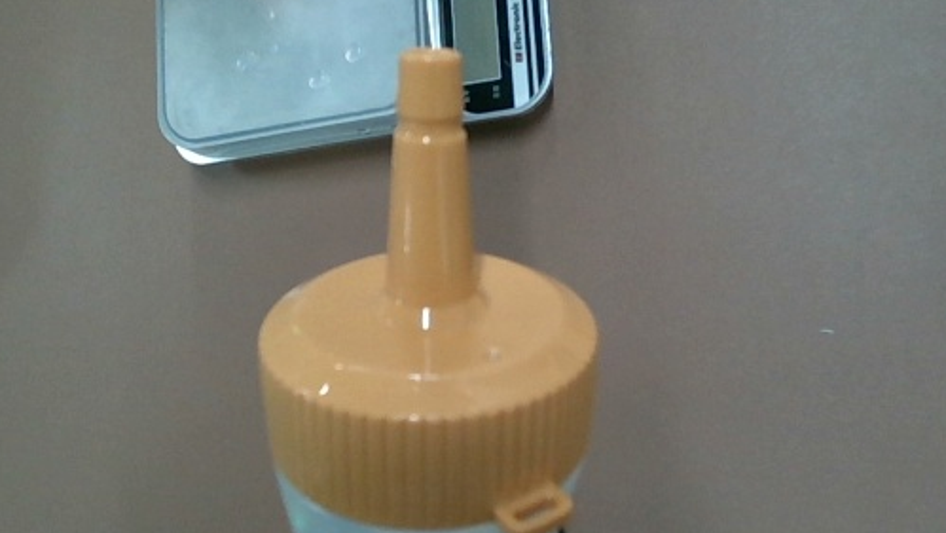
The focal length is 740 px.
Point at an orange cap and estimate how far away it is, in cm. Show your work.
Location: (429, 368)
Edge pixels: (411, 527), (457, 53)
Size in pixels = √((457 − 411)² + (527 − 53)²) = 476 px
True size ≈ 6.1 cm
Depth = focal length × true size / size in pixels = 740 × 6.1 / 476 = 9.5 cm
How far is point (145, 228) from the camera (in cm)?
41.2
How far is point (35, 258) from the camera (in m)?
0.434
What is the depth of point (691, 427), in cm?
31.9
